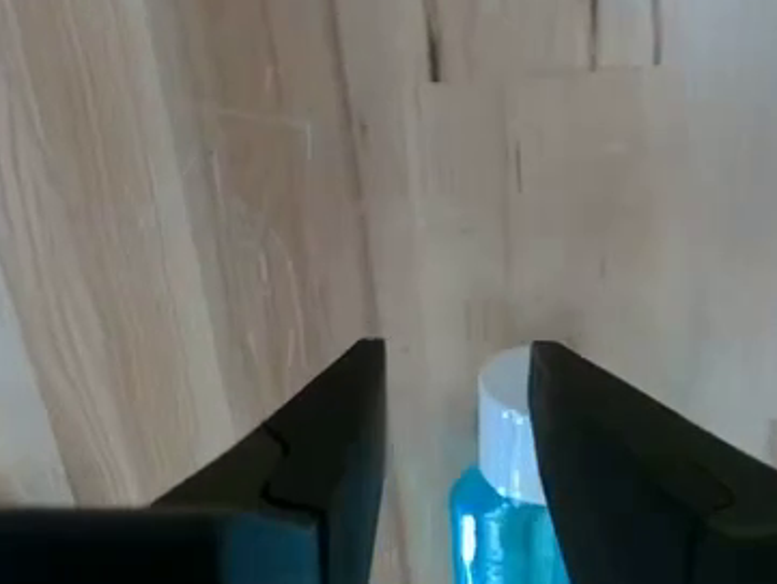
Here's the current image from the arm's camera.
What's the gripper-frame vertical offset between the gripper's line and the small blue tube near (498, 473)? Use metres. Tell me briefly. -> Estimate: 0.032 meters down.
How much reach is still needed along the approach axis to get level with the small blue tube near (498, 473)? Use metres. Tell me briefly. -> 0.016 meters from the fingertips.
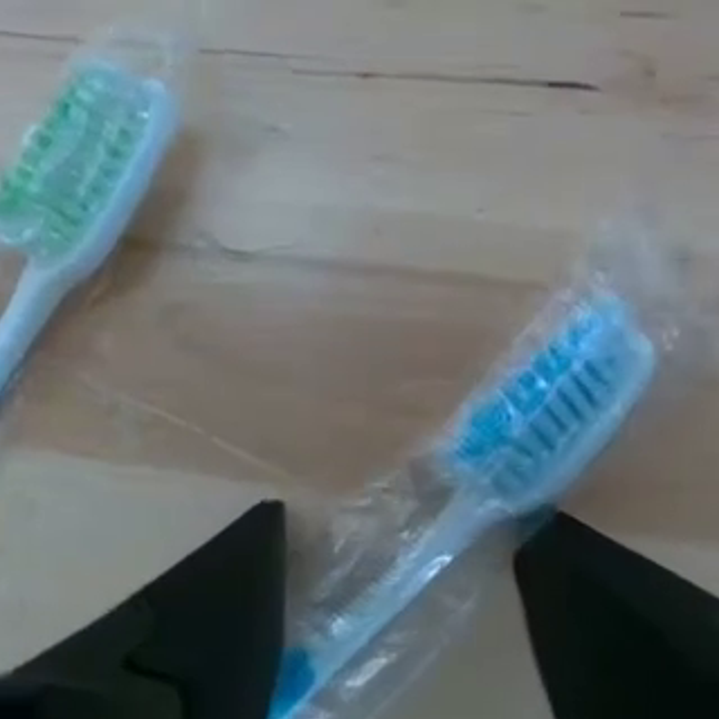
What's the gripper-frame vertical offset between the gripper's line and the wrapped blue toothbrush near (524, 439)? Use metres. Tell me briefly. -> Estimate: 0.017 meters up.
